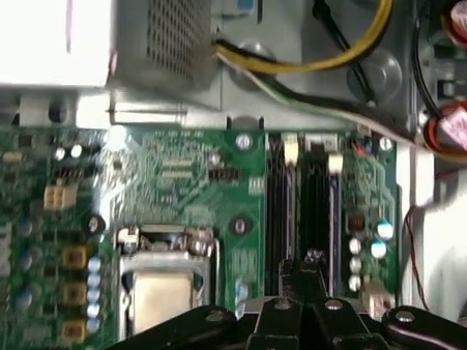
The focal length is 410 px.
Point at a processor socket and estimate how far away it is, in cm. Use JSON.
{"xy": [169, 262], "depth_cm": 20.5}
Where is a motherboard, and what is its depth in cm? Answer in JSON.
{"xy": [88, 236], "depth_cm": 20.9}
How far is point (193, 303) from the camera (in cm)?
20.4
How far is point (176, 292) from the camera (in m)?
0.203
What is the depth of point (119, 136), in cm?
21.2
